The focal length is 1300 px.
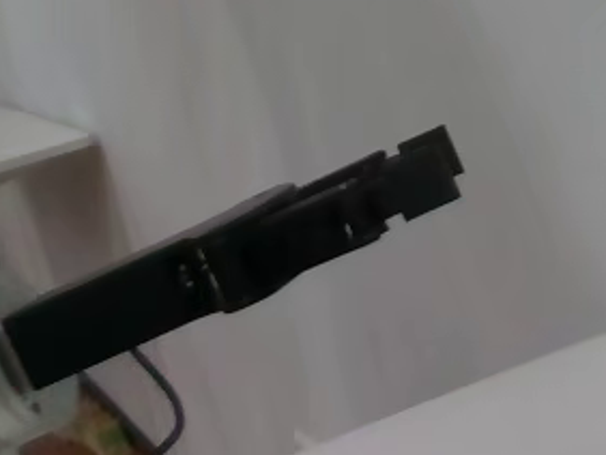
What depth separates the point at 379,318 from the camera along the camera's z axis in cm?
114.9

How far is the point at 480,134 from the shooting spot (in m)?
0.899

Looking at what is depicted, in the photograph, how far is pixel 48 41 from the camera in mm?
1906

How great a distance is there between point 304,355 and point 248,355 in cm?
17.4

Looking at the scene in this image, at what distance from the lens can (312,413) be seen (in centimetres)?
137.0

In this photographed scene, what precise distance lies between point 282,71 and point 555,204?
41.0 centimetres

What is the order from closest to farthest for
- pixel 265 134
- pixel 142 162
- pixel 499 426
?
1. pixel 499 426
2. pixel 265 134
3. pixel 142 162

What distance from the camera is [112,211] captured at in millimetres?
1870

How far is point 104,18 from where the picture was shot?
1.632 m

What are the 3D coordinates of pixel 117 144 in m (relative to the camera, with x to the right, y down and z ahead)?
(-0.243, -0.110, 1.747)

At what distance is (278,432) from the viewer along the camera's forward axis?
1.493 metres

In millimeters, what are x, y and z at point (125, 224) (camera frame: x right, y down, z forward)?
(-241, -6, 1829)

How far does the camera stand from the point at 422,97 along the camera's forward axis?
95.8 centimetres

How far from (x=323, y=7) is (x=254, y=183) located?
1.000ft

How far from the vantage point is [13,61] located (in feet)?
7.042

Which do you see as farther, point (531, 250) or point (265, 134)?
point (265, 134)

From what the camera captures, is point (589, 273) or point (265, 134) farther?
point (265, 134)

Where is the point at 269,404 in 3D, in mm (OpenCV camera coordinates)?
(-36, 199, 1496)

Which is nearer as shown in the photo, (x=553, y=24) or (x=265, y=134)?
(x=553, y=24)

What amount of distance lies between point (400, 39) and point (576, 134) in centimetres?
21.2

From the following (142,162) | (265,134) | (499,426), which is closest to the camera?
(499,426)

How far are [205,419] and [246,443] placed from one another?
15.3cm

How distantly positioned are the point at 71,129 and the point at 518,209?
1.156 meters
